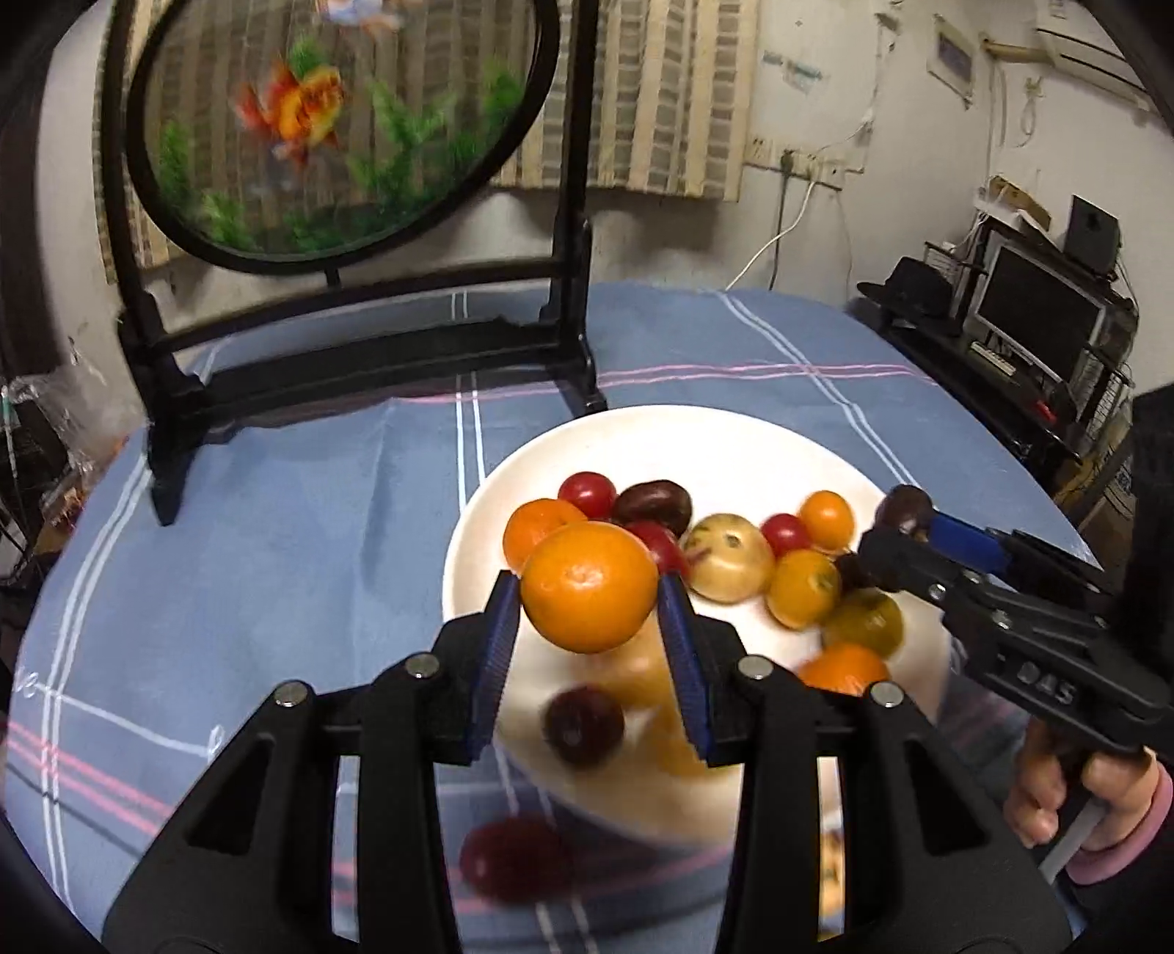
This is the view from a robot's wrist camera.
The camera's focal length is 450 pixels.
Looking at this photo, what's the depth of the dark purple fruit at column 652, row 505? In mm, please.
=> 211 mm
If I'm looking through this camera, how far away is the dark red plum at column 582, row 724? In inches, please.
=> 5.4 in
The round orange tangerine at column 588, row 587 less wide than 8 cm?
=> yes
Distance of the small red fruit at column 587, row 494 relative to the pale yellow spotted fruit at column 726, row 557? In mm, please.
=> 76 mm
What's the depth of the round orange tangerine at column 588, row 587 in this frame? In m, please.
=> 0.106 m
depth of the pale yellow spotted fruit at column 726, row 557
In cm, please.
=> 19.8 cm
